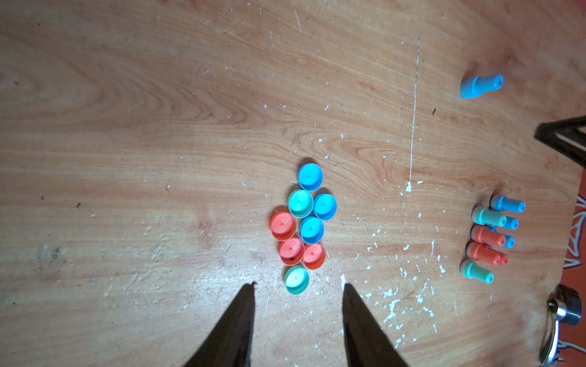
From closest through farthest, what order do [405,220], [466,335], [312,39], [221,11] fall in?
[221,11] < [312,39] < [405,220] < [466,335]

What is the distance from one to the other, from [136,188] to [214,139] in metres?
0.069

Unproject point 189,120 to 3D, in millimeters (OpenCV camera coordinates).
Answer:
(-87, -44, 169)

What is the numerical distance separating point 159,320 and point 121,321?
0.087ft

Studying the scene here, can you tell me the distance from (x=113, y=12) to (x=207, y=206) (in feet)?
0.482

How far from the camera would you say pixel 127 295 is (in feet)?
0.538

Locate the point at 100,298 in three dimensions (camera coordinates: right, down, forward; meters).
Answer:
(-0.150, 0.086, 0.158)

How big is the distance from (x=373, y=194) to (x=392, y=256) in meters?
0.087

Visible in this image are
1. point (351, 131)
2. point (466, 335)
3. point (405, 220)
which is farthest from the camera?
point (466, 335)

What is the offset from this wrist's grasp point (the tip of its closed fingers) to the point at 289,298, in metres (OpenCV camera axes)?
(-0.006, 0.069, 0.123)

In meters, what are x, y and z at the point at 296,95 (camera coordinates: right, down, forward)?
(0.001, -0.075, 0.200)

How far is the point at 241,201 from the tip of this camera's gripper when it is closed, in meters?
0.112

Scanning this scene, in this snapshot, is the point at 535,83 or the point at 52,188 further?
the point at 535,83

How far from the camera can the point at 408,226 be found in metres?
0.274

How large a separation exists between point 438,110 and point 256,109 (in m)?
0.244

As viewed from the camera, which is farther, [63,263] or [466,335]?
[466,335]

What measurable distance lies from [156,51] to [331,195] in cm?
19.0

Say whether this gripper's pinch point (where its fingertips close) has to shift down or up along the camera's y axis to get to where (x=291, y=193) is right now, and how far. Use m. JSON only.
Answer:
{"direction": "up", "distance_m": 0.037}

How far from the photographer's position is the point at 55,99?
0.138m

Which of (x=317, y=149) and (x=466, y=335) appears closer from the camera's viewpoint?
(x=317, y=149)

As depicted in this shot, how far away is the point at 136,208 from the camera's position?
161mm

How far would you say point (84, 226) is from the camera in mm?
150

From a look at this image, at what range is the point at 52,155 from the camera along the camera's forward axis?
140 mm

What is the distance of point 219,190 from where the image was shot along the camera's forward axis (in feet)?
0.598

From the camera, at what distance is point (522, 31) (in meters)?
0.330

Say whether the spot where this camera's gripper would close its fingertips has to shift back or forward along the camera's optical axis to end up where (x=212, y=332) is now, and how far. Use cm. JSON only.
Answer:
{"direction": "back", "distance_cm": 2.8}

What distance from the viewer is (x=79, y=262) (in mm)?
151
